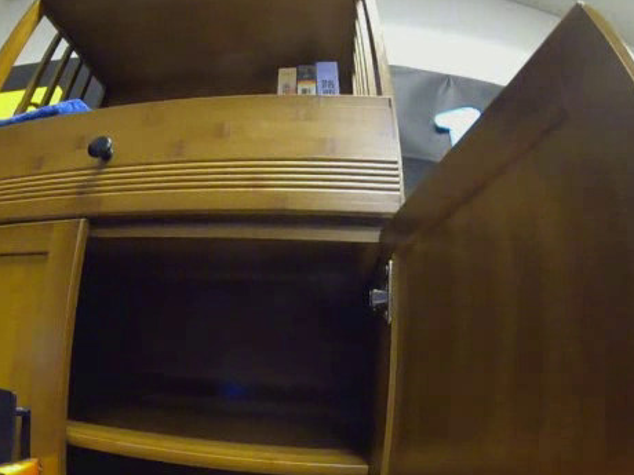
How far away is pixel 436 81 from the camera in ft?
3.932

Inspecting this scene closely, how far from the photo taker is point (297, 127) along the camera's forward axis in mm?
415

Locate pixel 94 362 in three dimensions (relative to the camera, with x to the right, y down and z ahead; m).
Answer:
(-0.394, 0.245, 0.681)

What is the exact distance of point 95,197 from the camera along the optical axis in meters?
0.385

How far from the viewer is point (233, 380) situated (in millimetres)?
686

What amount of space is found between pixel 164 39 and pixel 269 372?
774 mm

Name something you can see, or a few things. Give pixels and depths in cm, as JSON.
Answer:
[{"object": "shoe cabinet", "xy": [185, 165], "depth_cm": 39.8}]

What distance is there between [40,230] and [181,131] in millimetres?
179

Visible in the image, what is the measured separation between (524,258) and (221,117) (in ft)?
1.130

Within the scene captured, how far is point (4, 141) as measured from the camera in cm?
42.1

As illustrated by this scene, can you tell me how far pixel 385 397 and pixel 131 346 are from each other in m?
0.544

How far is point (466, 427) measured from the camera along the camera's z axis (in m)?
0.185

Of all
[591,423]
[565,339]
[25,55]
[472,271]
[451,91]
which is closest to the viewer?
[591,423]

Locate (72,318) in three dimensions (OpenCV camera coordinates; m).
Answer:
(-0.220, 0.078, 0.349)

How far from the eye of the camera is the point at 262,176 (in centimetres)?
39.1

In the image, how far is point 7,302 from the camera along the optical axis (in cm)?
34.7

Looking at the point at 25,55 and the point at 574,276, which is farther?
the point at 25,55

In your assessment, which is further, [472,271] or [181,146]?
[181,146]
